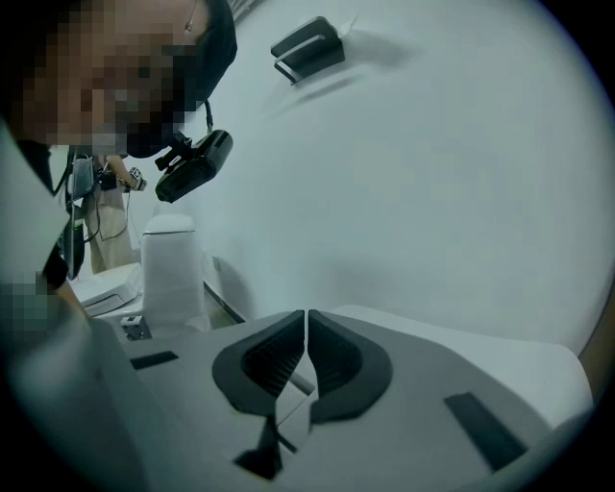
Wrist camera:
Relative to the camera, the point at (212,242) sits at a depth of 72.0 cm.
The scene depth at the bare white wall at (433,173) is 15.9 cm.
The distance between the lens and the point at (301,189) is 30.5 cm.
Straight-line distance, the point at (256,134) to the bare white wall at (433,173): 45.7 cm.
